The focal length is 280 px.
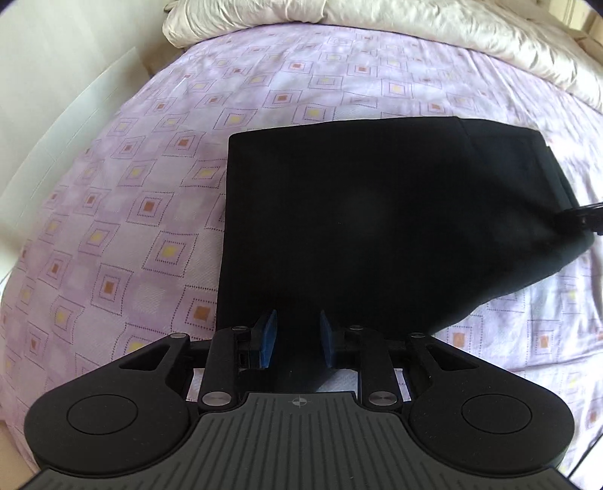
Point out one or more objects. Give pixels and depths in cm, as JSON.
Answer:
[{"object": "lilac bed sheet", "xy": [132, 207], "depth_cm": 22.2}, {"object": "black pants", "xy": [377, 210], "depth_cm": 18.0}]

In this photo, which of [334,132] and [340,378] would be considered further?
[334,132]

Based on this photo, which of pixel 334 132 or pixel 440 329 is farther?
pixel 334 132

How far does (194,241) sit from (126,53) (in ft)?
4.527

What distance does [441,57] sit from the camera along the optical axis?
1.137 feet

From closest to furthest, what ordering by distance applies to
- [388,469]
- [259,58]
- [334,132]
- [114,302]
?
[388,469] < [114,302] < [334,132] < [259,58]

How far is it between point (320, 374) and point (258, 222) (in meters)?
0.105

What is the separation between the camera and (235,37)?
42.5 cm

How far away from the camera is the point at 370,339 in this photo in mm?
91

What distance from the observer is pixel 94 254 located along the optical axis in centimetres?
19.9

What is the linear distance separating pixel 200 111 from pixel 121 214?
0.503ft

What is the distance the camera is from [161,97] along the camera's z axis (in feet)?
1.052

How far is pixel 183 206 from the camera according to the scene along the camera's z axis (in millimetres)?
217

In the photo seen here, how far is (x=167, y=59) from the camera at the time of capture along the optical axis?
1.168m

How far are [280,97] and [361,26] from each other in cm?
31.3

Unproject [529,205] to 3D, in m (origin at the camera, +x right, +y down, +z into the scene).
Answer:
(0.190, -0.036, 0.170)

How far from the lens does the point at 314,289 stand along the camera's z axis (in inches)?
6.09

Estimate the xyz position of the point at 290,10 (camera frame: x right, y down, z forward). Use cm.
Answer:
(-2.0, -45.7, 38.7)
